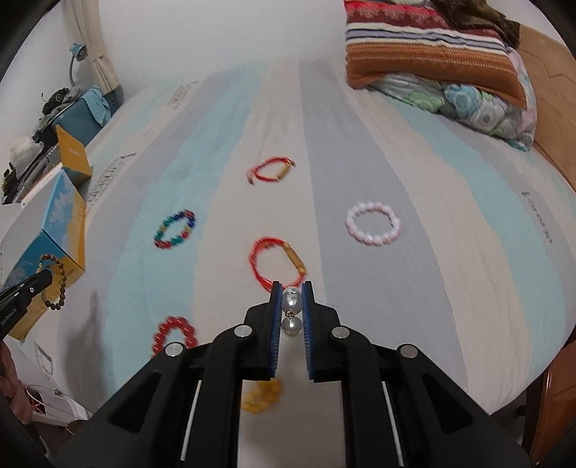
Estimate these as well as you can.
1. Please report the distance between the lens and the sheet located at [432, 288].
218 mm
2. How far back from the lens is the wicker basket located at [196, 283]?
no wicker basket in this image
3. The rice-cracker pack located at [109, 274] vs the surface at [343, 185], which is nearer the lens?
not in this picture
